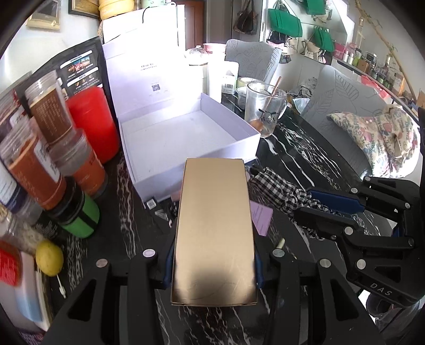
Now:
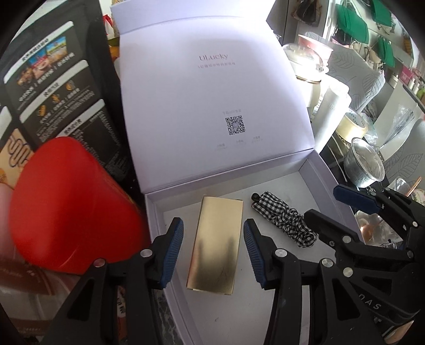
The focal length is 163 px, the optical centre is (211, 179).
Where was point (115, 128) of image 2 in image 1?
[105, 97]
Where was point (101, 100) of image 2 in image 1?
[101, 84]
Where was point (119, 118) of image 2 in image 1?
[108, 93]
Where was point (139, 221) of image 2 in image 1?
[114, 125]
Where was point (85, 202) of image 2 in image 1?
[101, 97]
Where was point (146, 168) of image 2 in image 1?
[119, 107]
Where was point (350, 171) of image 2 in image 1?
[241, 104]
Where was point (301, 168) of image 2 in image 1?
[201, 107]
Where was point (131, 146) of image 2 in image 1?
[113, 100]
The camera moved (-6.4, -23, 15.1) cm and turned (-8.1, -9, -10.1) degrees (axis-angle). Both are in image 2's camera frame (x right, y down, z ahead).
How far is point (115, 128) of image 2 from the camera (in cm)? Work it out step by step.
In image 1: (105, 97)
Lens distortion: too large to triangulate
Depth by eye: about 15.6 cm
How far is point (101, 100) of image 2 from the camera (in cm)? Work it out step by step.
In image 1: (101, 84)
Lens distortion: too large to triangulate
Depth by eye: about 12.2 cm
